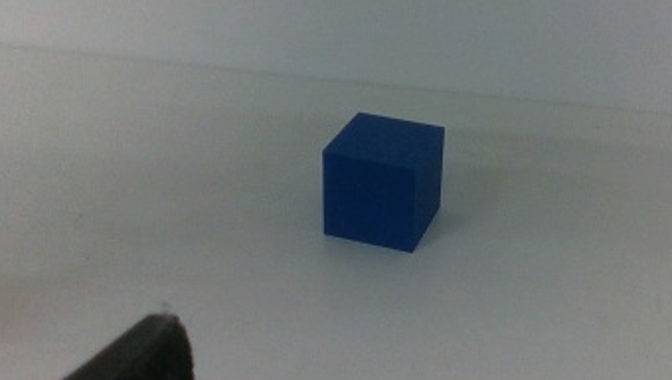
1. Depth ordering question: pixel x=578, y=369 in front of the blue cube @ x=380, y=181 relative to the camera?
Yes
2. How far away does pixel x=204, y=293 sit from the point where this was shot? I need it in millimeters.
The depth of pixel x=204, y=293 is 434 mm.
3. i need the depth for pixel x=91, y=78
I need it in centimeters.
The camera is separated from pixel x=91, y=78 by 66.0 cm.
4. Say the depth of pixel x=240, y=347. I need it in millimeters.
Pixel x=240, y=347 sits 398 mm from the camera.
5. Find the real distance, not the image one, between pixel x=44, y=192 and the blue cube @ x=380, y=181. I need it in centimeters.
Pixel x=44, y=192 and the blue cube @ x=380, y=181 sit about 19.8 cm from each other.
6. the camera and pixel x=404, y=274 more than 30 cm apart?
Yes
